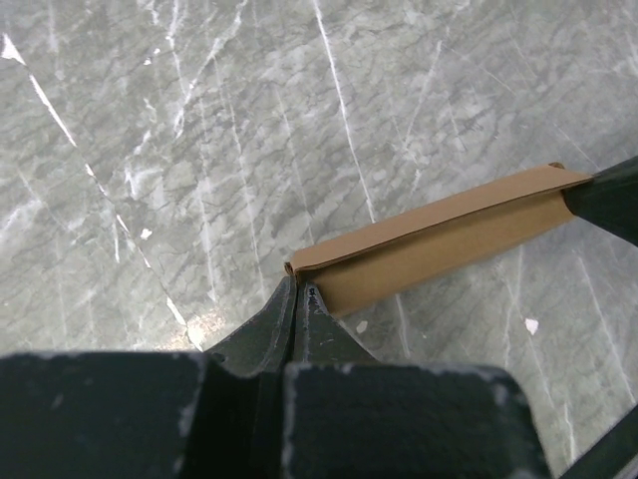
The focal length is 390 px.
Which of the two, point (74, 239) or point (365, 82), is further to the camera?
point (365, 82)

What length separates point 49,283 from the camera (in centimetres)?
22.6

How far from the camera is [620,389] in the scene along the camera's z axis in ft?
0.768

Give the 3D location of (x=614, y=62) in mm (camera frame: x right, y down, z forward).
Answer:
(224, -135, 291)

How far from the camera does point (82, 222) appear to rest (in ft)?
0.773

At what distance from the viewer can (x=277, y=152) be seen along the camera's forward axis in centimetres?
25.5

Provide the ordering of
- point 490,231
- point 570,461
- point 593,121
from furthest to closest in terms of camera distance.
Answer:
1. point 593,121
2. point 570,461
3. point 490,231

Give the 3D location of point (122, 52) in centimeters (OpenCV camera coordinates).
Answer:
(-13.4, -13.0, 26.5)

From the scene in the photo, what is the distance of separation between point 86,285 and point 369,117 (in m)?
0.207

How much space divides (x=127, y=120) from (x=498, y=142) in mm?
251

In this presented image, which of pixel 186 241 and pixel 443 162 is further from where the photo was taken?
pixel 443 162

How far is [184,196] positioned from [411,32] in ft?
0.659

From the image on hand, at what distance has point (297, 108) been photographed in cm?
26.3

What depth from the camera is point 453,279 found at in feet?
0.797

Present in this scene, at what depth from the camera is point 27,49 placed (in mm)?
260

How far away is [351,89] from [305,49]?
4.5 cm

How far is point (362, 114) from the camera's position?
266 mm
